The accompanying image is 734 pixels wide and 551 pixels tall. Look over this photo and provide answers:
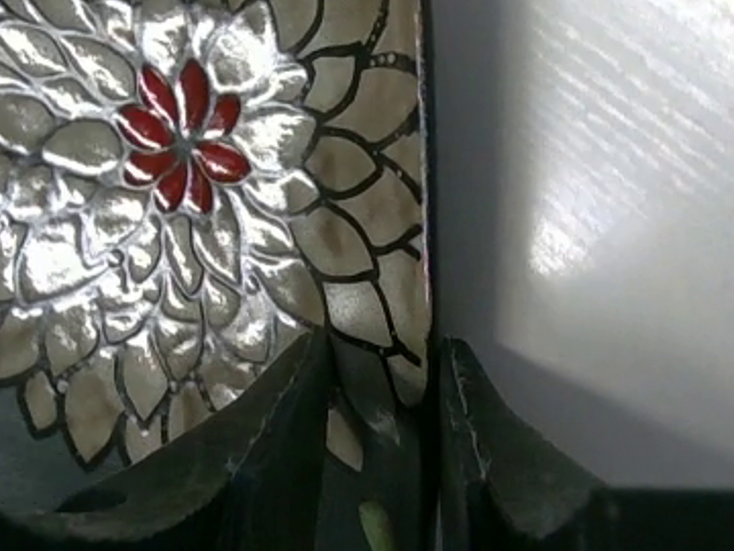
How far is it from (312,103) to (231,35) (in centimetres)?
1.9

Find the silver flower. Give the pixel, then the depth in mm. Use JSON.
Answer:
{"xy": [131, 178], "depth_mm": 155}

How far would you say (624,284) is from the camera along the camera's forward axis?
128 millimetres

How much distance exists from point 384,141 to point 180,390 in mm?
63

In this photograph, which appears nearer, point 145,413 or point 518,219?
point 518,219

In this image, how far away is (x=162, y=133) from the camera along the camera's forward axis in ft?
0.495

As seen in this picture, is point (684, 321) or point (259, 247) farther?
point (259, 247)

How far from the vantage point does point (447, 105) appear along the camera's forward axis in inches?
5.54

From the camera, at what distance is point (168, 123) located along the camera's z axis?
0.492 ft

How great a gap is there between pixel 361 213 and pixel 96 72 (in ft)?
0.192

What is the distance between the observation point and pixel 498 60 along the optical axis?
13.4cm

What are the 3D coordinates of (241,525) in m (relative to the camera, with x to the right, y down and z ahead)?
(-0.012, 0.024, 0.078)

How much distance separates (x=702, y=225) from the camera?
119 millimetres

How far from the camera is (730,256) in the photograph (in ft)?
0.387

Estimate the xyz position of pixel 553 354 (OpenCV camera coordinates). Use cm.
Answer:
(3.2, 1.4, 13.7)

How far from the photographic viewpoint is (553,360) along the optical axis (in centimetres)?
13.8

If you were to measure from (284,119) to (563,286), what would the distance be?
5.7 centimetres

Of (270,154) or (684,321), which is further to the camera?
(270,154)
